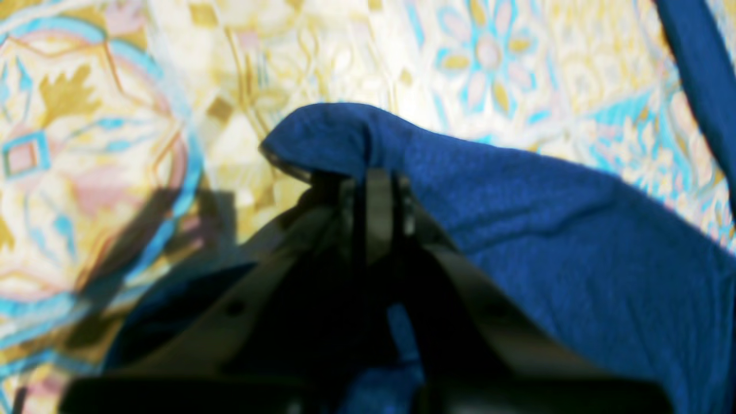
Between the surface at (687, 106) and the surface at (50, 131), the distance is 33 cm.
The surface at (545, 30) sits 16 cm from the camera.
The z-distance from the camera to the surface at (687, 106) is 21 cm.
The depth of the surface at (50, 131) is 9 cm.
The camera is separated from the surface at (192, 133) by 10 cm.
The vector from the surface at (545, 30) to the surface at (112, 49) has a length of 19 cm.
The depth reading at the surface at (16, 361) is 8 cm.
